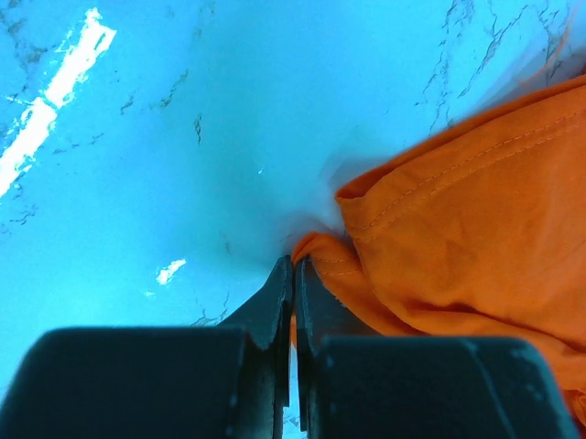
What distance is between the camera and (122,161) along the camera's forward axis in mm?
111

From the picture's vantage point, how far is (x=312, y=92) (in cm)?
12.0

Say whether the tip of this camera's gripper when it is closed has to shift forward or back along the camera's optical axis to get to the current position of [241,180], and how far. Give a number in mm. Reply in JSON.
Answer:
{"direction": "back", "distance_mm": 22}

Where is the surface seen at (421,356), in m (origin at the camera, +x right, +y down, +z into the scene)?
(0.011, 0.012, 0.032)

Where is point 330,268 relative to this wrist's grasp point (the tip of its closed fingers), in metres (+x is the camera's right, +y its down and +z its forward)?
(0.015, 0.001, 0.002)

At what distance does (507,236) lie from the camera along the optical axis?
16.0 centimetres

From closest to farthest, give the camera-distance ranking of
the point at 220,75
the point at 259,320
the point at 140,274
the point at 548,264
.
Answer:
1. the point at 259,320
2. the point at 220,75
3. the point at 140,274
4. the point at 548,264

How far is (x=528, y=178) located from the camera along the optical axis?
5.96 inches

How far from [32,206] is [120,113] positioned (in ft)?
0.132

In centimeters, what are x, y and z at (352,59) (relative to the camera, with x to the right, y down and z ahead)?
(1.8, -5.4, 11.9)

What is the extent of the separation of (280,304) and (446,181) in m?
0.091

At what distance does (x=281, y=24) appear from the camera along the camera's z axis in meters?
0.107

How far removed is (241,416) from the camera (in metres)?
0.037

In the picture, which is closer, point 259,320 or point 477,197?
point 259,320

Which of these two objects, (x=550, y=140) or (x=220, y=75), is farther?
(x=550, y=140)

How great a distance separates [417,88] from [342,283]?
0.272 feet

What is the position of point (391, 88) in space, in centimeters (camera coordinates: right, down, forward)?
(3.4, -4.8, 12.9)

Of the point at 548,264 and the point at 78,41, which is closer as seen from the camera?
the point at 78,41

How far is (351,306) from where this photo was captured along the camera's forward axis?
15.7 centimetres

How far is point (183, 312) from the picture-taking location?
0.479 feet

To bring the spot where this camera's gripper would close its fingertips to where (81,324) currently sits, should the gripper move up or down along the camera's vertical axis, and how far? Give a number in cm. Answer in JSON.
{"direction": "down", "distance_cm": 2.0}

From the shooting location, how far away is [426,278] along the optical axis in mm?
157

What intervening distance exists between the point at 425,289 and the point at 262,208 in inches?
3.22

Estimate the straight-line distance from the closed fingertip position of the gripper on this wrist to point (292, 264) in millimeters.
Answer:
15

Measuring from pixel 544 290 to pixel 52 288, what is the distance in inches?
8.68

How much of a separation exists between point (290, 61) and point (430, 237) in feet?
0.298

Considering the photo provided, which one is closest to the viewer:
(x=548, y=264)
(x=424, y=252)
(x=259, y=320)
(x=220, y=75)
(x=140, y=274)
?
(x=259, y=320)
